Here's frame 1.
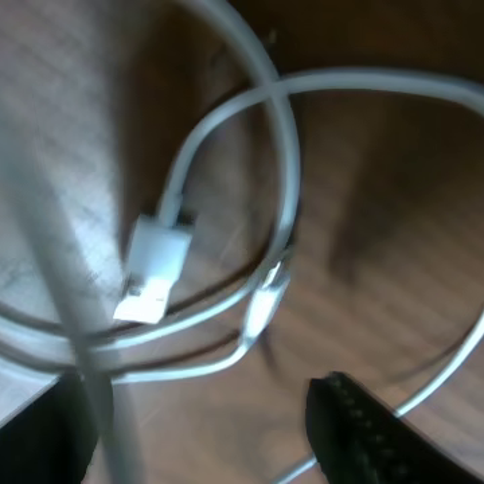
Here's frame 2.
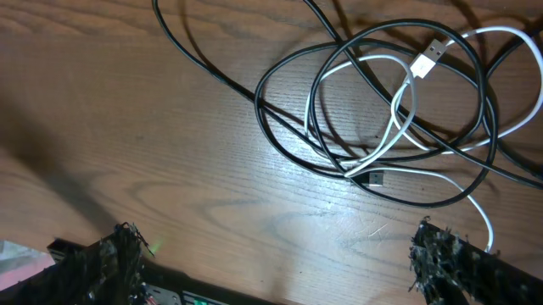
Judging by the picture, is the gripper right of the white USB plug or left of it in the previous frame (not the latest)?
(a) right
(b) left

a

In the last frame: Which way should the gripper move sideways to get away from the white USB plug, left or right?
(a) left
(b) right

a

